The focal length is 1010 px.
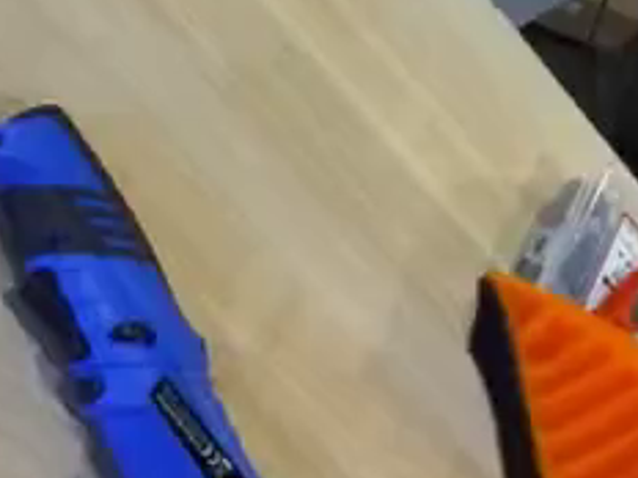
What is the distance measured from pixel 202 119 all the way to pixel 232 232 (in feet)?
0.17

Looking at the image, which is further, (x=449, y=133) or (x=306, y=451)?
(x=449, y=133)

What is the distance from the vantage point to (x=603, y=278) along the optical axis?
527 mm

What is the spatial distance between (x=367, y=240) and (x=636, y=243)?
157 mm

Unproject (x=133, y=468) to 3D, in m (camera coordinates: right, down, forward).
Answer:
(-0.066, 0.081, 0.352)

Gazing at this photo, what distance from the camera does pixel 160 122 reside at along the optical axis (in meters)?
0.42

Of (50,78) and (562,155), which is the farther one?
(562,155)

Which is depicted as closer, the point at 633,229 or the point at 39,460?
the point at 39,460

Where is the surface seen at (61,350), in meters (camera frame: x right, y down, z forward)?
(-0.095, 0.041, 0.365)

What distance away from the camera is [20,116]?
13.52 inches

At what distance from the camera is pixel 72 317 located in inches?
13.50

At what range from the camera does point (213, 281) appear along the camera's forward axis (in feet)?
1.38

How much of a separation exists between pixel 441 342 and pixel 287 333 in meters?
0.09

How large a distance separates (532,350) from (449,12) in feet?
1.36

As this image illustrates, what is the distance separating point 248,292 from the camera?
432 millimetres

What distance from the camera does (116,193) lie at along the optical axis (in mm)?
360

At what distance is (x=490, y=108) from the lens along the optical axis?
55.5cm

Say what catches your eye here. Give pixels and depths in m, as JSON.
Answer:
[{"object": "blue screwdriver", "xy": [122, 333], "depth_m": 0.348}]
